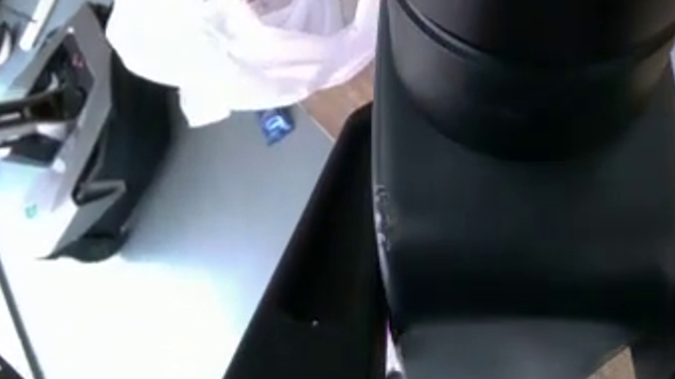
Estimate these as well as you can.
Hey, which is nearer the camera, point <542, 348> or point <218, 162>?
point <542, 348>
Hey, which is nearer the camera, point <498, 172> or point <122, 154>?
point <498, 172>
Hey, which is nearer the camera, point <590, 316> or point <202, 182>?
point <590, 316>
What's the depth of point <250, 138> in this frame, in metres? A rough figure will do. Number only.
1.6
distance from point <202, 182> to point <250, 138>, in metres? A rough figure will do. Number only.
0.2
